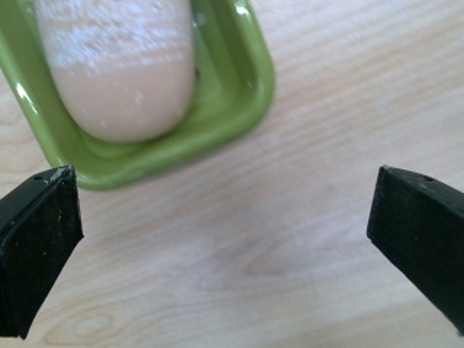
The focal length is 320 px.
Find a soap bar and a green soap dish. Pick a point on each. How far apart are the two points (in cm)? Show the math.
Soap bar: pixel (118, 42), depth ≈ 10.9 cm
Green soap dish: pixel (235, 89), depth ≈ 13.7 cm
Difference in the image plane ≈ 4.6 cm
Depth difference = 13.7 - 10.9 = 2.8 cm
Straight-line distance = √(difference in the image plane² + depth difference²) = √(4.6² + 2.8²) = 5.4 cm
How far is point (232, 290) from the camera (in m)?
0.171
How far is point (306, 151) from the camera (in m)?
0.151
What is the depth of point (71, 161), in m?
0.124
